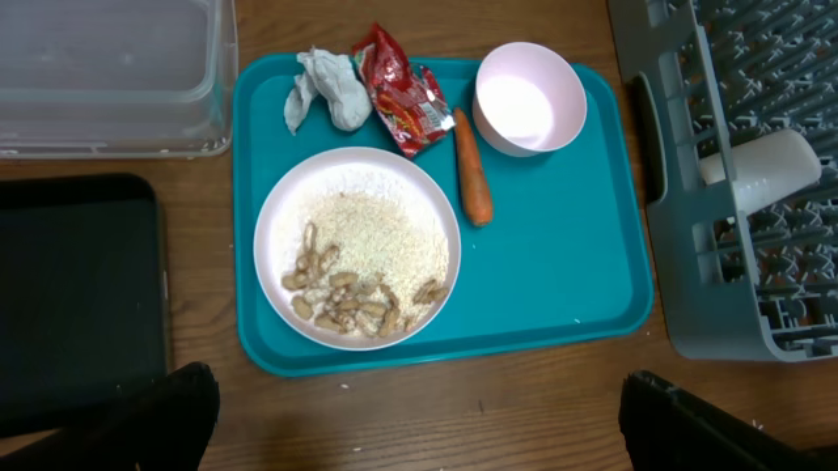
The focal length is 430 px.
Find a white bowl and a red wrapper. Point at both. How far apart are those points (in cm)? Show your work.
White bowl: at (307, 175), depth: about 39.1 cm
Red wrapper: at (406, 93), depth: about 43.0 cm
Offset in the image plane: about 12.7 cm
Depth offset = 43.0 - 39.1 = 3.9 cm
Distance = sqrt(offset in the image plane^2 + depth offset^2) = sqrt(12.7^2 + 3.9^2) = 13.3 cm
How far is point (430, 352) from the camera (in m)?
0.388
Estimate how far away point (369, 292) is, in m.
0.380
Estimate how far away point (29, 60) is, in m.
0.372
